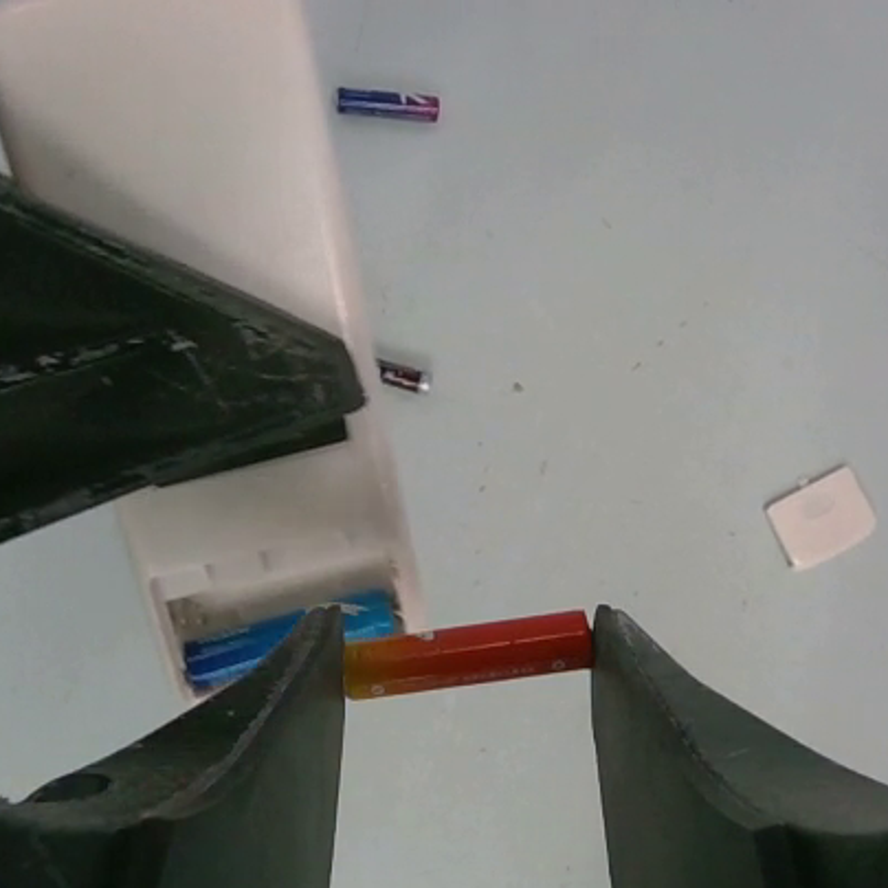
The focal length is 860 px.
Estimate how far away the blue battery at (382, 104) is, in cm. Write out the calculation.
Actual size: about 4.3 cm
Endpoints: (336, 100), (439, 109)
Size in pixels = sqrt((439 - 336)^2 + (109 - 100)^2) = 103 px
Distance from the camera = focal length * actual size / size in pixels = 860 * 4.3 / 103 = 35.9 cm
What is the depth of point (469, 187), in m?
0.372
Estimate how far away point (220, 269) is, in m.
0.150
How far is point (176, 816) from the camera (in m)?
0.066
